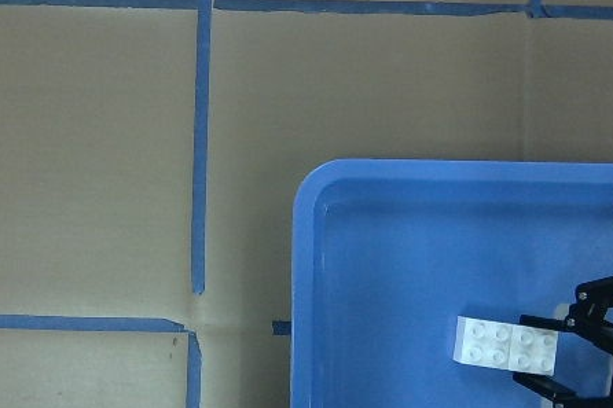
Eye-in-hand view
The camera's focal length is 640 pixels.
> Does the white block at pixel (487, 344) appear somewhere other than left of the photo's centre?
Yes
> If one sentence says the white block at pixel (487, 344) is not left of centre and another says the white block at pixel (487, 344) is not right of centre, which sentence is correct, the first or the second?
The first
